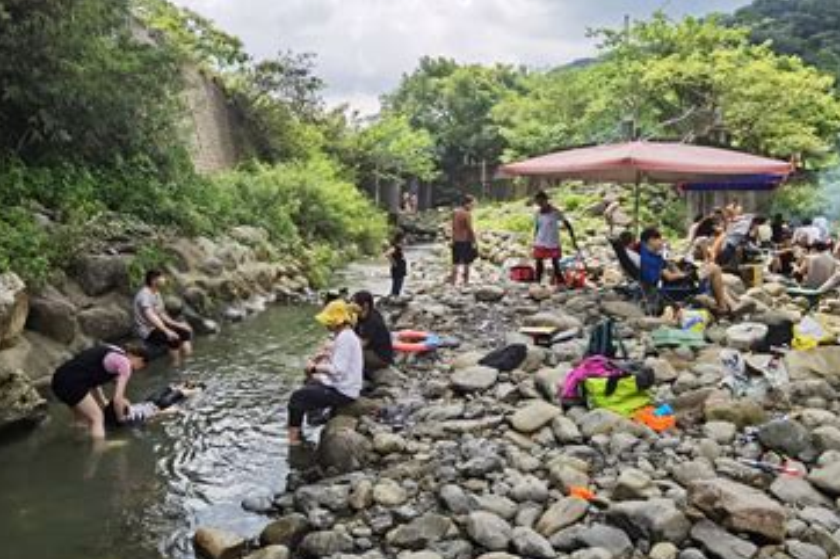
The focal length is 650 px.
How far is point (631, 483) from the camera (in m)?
4.207
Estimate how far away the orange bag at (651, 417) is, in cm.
528.5
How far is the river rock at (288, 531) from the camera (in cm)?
433.4
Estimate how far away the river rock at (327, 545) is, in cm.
408.6
